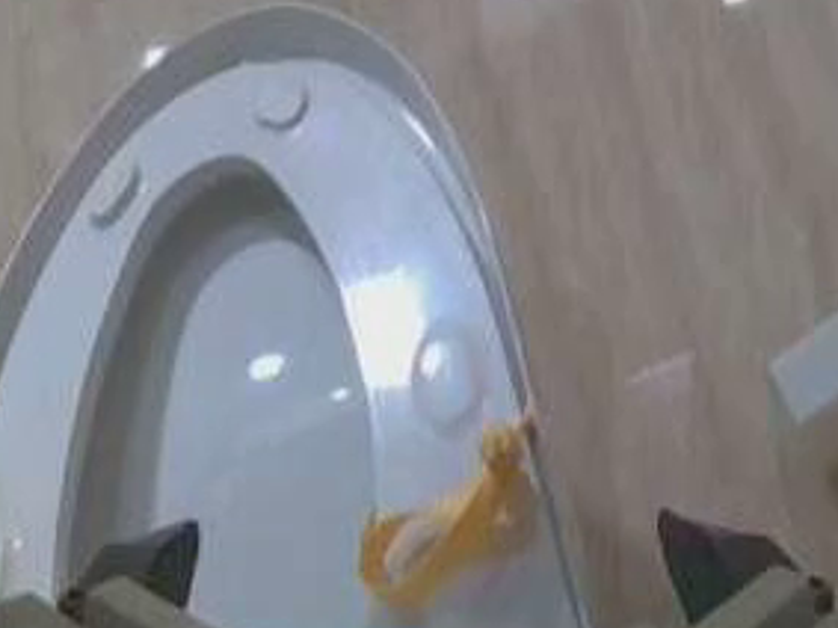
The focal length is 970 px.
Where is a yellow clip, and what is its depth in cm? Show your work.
Location: (424, 549)
Edge pixels: (369, 589), (526, 467)
Size in pixels = sqrt((526 - 369)^2 + (589 - 467)^2) = 199 px
Physical size: about 8.5 cm
Depth = focal length * physical size / size in pixels = 970 * 8.5 / 199 = 41.4 cm
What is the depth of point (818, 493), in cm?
73.3
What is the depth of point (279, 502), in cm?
55.7
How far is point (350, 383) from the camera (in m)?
0.551
